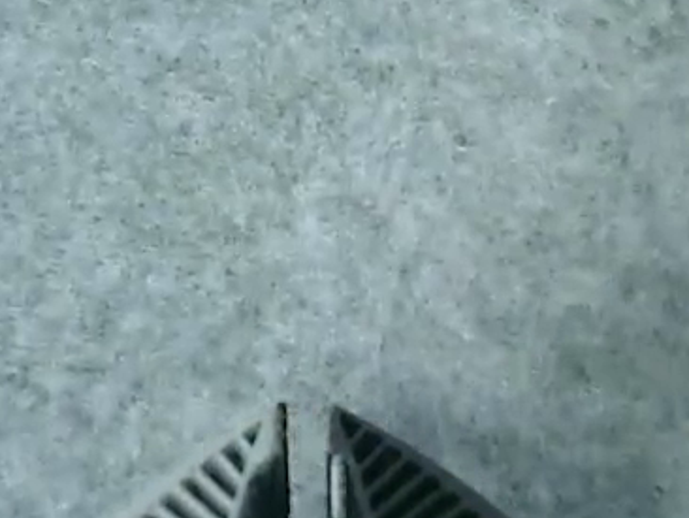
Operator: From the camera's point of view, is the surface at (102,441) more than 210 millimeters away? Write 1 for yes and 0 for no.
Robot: 0
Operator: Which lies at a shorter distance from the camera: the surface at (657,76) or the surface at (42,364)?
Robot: surface at (42,364)
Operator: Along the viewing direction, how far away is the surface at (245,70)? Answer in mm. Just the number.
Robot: 178
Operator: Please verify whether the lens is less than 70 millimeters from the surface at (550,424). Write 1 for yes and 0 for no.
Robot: 0
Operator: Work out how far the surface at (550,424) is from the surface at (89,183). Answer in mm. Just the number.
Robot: 99
